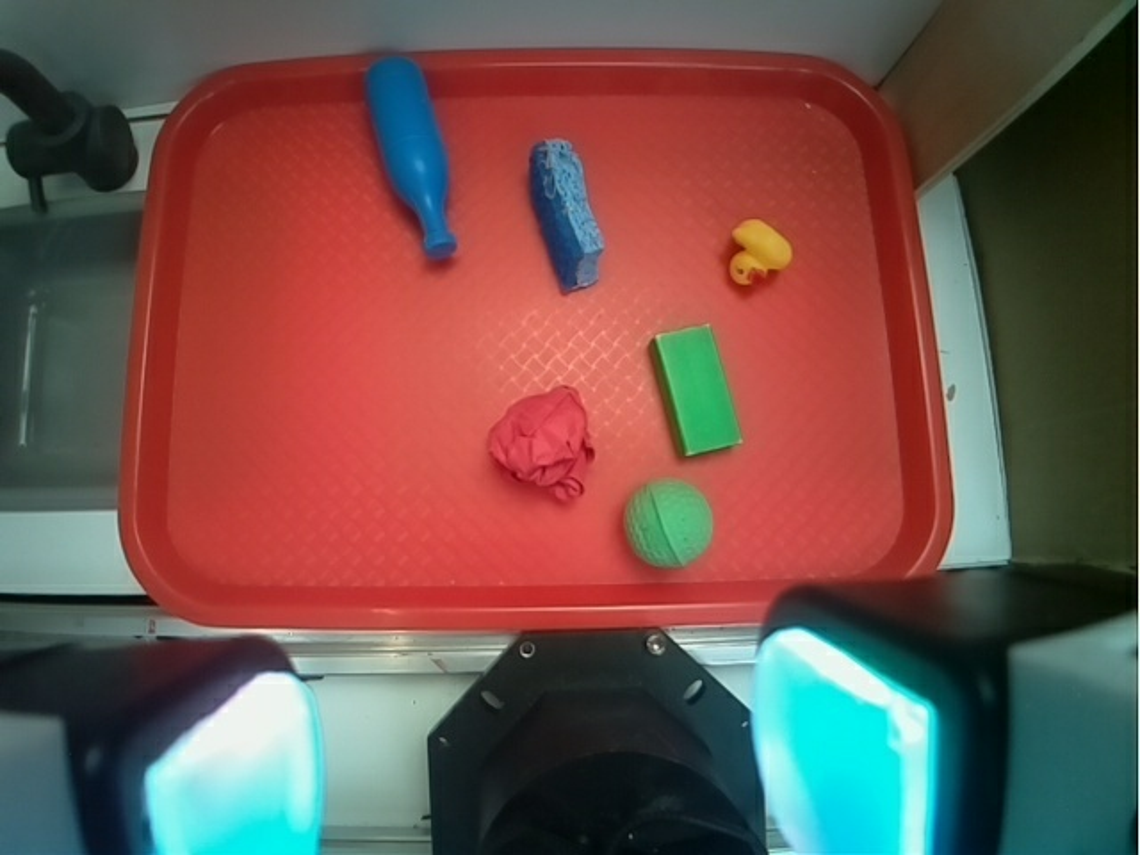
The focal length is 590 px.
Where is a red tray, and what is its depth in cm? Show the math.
Position in the image: (339, 519)
Opposite edges: (132, 341), (932, 341)
Apparent span = 932 − 132 = 800 px
Actual span ≈ 40.9 cm
Distance = focal length × actual span ÷ apparent span = 590 × 40.9 ÷ 800 = 30.2 cm
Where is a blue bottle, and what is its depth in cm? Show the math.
Position in the image: (408, 148)
Opposite edges: (385, 167), (445, 149)
Apparent span = √((445 − 385)² + (167 − 149)²) = 63 px
Actual span ≈ 3.1 cm
Distance = focal length × actual span ÷ apparent span = 590 × 3.1 ÷ 63 = 29.0 cm
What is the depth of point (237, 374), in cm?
29.6
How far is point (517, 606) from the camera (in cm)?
27.3
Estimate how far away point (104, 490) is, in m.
0.30
